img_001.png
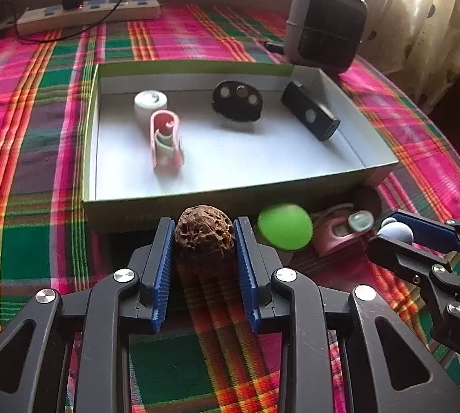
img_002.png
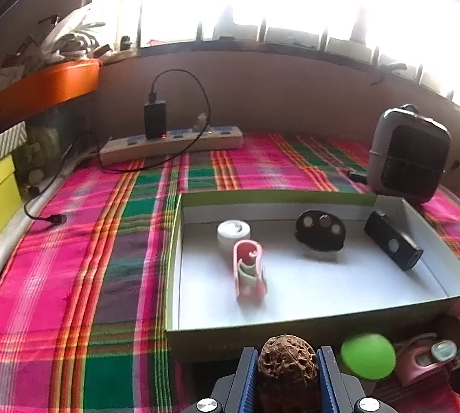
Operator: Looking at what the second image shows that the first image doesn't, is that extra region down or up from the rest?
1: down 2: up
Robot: 2: up
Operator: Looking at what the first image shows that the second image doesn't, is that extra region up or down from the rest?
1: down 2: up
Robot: 1: down
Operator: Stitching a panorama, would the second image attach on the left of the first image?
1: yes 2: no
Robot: 1: yes
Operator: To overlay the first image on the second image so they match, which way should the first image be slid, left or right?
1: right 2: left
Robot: 1: right
